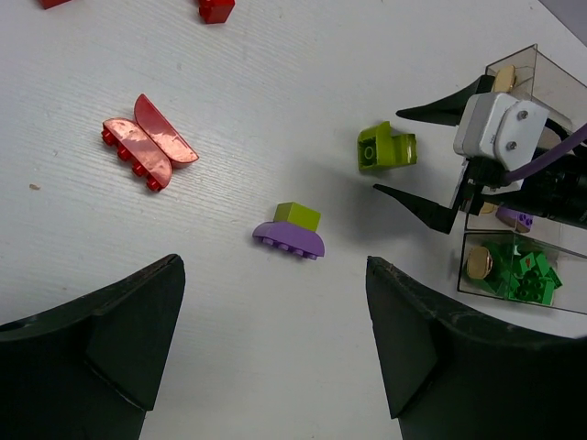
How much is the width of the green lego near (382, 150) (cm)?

About 6.0 cm.

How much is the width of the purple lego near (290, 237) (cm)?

About 2.5 cm.

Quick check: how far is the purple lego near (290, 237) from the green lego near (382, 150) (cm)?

Approximately 13.8 cm.

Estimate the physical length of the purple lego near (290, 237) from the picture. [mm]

My estimate is 65 mm.

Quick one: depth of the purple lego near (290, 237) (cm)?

32.5 cm or so.

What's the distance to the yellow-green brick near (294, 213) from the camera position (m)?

Depth: 0.328 m.

